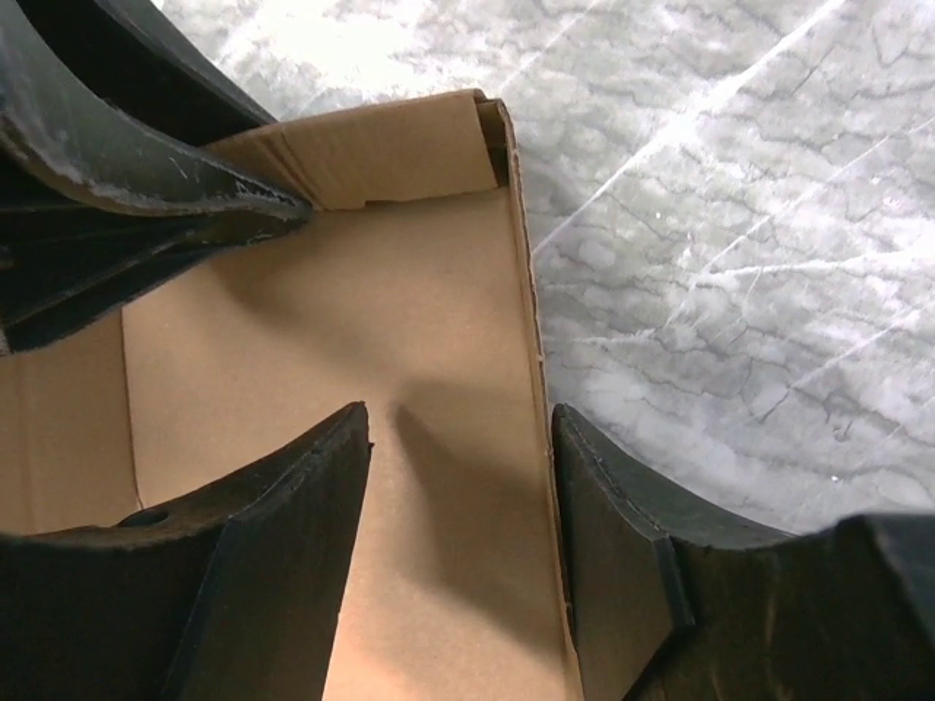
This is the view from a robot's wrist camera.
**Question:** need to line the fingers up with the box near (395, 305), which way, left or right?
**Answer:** left

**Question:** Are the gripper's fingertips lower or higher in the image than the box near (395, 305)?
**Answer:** lower

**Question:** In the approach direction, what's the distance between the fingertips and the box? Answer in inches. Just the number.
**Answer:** 1.3

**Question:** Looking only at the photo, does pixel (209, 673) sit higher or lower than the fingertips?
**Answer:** lower

